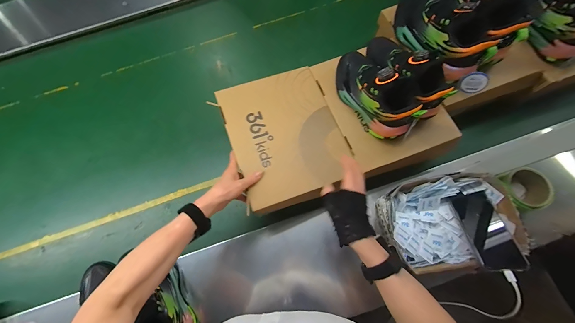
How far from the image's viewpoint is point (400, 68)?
494mm

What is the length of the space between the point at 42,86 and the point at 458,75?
1159mm

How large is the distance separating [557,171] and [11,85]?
1.510 metres

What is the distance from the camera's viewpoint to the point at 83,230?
634mm

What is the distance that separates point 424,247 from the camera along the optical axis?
47.9 cm

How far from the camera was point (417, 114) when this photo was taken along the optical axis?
43.7 centimetres

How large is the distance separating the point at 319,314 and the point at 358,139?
1.174 feet

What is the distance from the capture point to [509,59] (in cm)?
57.2

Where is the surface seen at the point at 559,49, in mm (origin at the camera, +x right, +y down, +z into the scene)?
(598, -247, 537)

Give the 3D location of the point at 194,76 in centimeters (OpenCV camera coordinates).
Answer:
(-28.5, -26.1, 75.1)

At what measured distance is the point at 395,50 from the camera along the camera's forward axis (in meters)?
0.524

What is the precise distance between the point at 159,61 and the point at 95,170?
1.257ft

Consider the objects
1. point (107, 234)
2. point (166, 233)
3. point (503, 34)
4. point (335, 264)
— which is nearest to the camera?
point (166, 233)

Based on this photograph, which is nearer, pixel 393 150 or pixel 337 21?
pixel 393 150

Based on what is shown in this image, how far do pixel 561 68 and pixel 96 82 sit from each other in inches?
48.93

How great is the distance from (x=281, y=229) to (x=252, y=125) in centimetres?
26.0

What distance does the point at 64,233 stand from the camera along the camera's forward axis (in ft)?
2.083

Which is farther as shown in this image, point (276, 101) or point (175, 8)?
point (175, 8)

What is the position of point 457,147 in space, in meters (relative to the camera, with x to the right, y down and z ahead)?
(0.444, -0.036, 0.636)

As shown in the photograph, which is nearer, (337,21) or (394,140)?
(394,140)

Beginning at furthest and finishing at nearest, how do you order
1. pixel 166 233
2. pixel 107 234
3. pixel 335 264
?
pixel 335 264 → pixel 107 234 → pixel 166 233

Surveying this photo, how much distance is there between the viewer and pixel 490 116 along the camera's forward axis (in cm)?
65.9

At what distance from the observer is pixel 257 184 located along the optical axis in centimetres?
50.9
